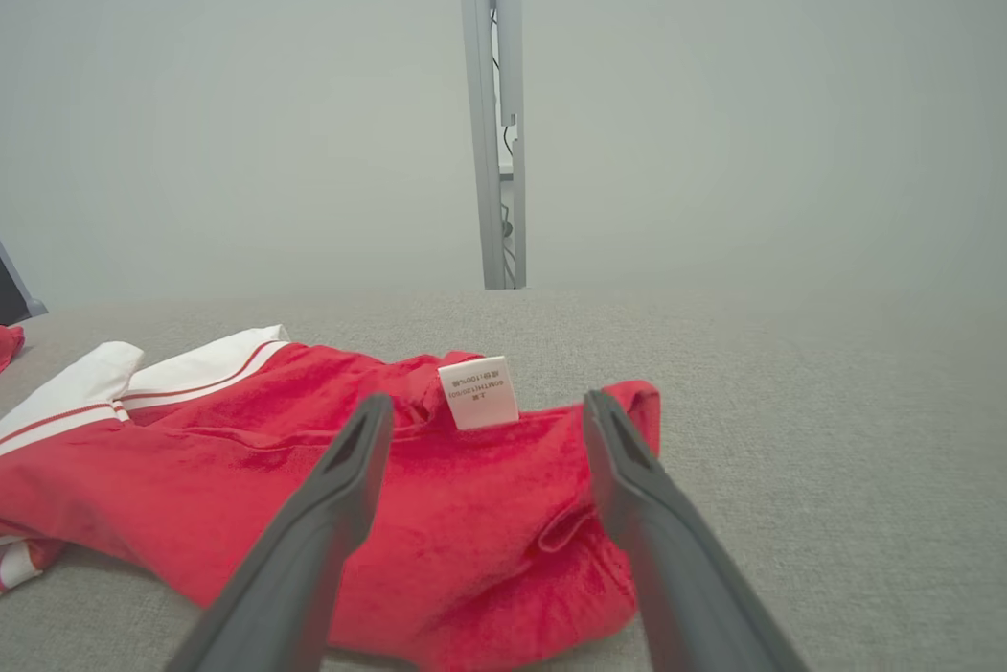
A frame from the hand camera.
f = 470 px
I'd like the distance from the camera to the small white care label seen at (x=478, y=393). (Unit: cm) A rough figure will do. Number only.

18

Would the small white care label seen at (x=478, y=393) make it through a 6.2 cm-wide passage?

Yes.

